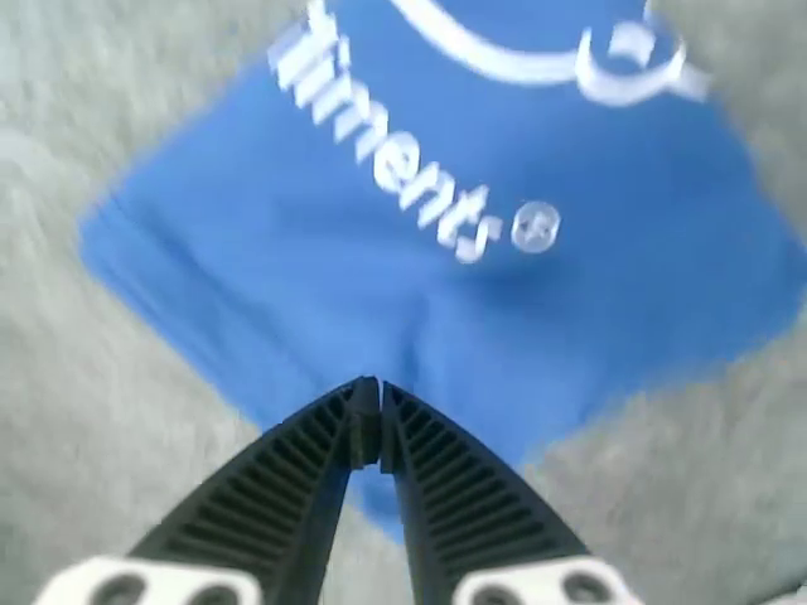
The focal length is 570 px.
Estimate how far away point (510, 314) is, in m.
0.19
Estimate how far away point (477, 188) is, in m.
0.17
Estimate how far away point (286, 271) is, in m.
0.18
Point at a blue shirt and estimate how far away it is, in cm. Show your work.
Position in the image: (415, 252)
Opposite edges: (196, 366), (705, 75)
Apparent span = √((705 − 196)² + (366 − 75)²) = 586 px
Actual span ≈ 18.1 cm
Depth = focal length × actual span / apparent span = 570 × 18.1 / 586 = 17.6 cm
